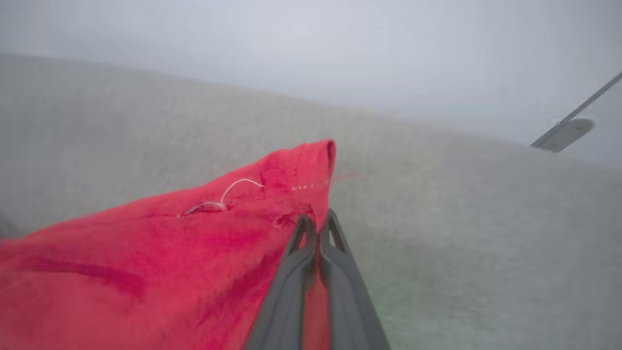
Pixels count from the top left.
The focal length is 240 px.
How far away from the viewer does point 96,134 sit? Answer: Looks like 24.5 cm.
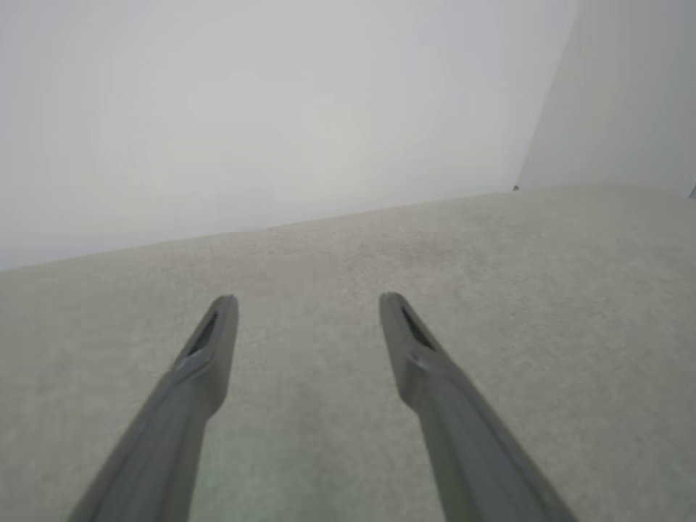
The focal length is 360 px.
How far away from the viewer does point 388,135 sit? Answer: Looks like 52.3 cm.
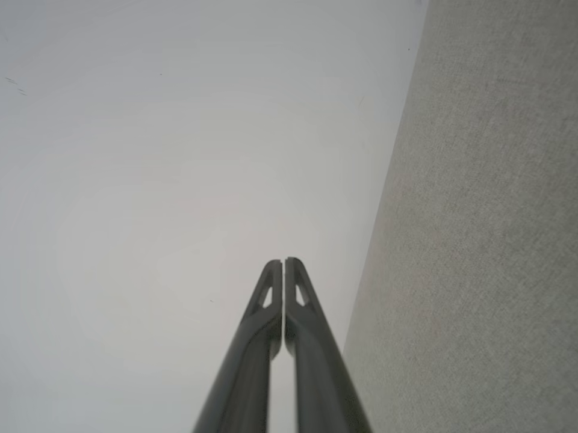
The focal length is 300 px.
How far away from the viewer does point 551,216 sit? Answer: Looks like 15.7 cm.
